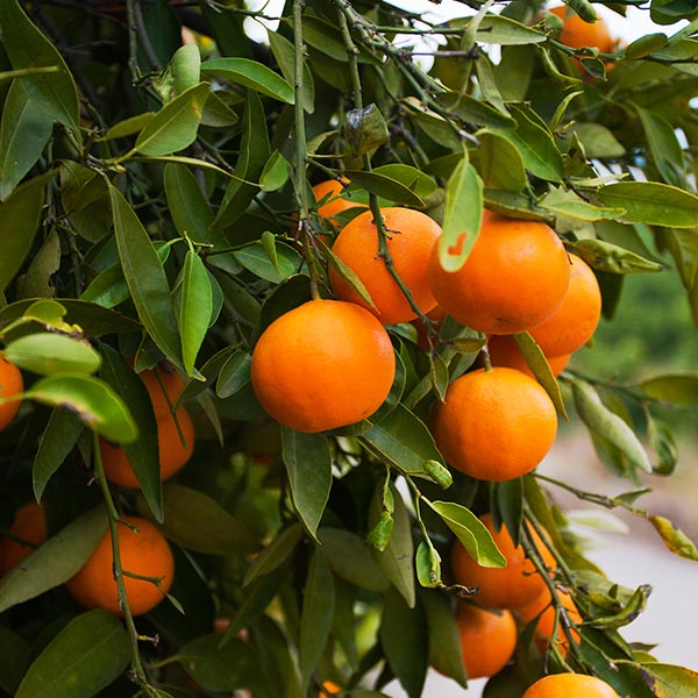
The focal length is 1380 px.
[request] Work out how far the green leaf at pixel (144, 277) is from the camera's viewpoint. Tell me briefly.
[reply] The z-distance from the camera to the green leaf at pixel (144, 277) is 67.2 cm.
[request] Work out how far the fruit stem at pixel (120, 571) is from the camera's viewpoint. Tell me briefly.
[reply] The z-distance from the camera to the fruit stem at pixel (120, 571) is 76.1 cm.
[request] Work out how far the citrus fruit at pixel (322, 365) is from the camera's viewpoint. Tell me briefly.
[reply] The z-distance from the camera to the citrus fruit at pixel (322, 365) is 65.3 cm.
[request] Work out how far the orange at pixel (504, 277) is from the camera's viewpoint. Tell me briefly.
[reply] The z-distance from the camera to the orange at pixel (504, 277) is 64.0 cm.
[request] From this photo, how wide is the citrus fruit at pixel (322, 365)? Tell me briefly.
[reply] The physical width of the citrus fruit at pixel (322, 365) comes out to 6.9 cm.
